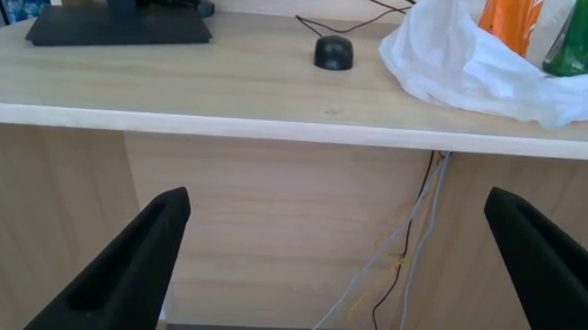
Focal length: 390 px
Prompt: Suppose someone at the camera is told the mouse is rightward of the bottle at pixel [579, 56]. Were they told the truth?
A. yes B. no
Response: B. no

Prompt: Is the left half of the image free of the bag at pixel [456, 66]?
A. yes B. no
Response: A. yes

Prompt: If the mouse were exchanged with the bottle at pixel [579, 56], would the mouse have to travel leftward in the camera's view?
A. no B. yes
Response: A. no

